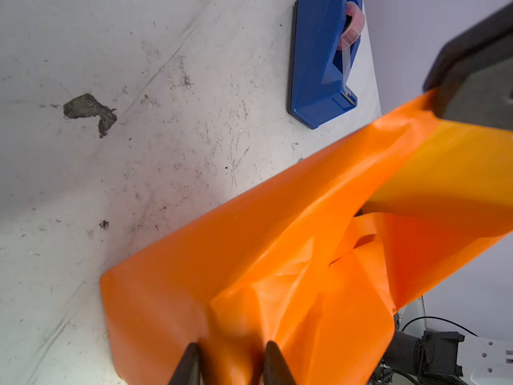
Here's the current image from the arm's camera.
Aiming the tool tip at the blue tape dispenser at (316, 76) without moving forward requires 104 millimetres right and 95 millimetres up.
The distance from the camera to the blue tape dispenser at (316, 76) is 294 millimetres.
